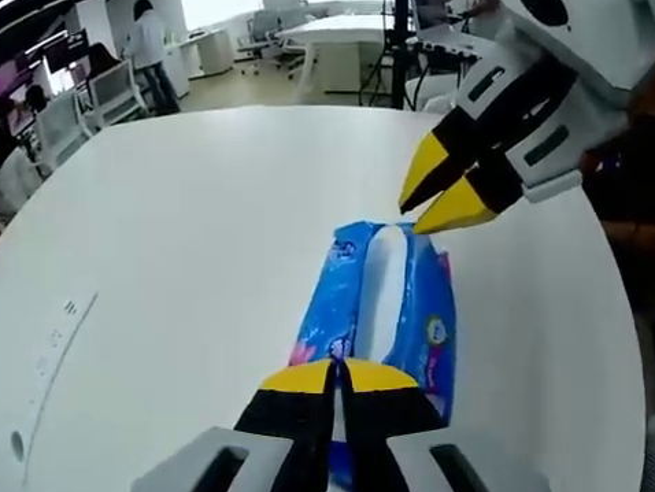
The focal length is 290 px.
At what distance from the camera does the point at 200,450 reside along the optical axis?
50mm

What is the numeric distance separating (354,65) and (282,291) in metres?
2.614

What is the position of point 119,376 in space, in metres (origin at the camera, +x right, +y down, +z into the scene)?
(-0.184, 0.117, 0.188)

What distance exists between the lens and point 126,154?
475 mm

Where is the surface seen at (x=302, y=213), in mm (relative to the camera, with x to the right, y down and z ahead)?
(-26, -34, 298)

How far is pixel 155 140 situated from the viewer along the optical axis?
0.489 meters

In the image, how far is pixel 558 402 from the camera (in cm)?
14.1

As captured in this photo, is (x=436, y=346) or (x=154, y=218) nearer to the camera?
(x=436, y=346)

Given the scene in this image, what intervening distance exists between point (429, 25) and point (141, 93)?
3448mm

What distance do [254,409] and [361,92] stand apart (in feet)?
8.377

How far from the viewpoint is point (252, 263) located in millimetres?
260

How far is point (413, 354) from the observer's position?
0.450 feet

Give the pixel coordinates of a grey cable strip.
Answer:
(54,351)

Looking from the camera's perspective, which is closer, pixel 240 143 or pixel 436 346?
pixel 436 346

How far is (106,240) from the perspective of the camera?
0.996 feet

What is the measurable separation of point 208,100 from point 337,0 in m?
2.491

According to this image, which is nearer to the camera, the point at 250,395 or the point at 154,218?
the point at 250,395

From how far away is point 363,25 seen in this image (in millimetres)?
1502

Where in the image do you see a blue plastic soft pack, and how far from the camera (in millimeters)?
(402, 303), 151 millimeters

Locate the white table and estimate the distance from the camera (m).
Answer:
(166, 248), 0.283 m
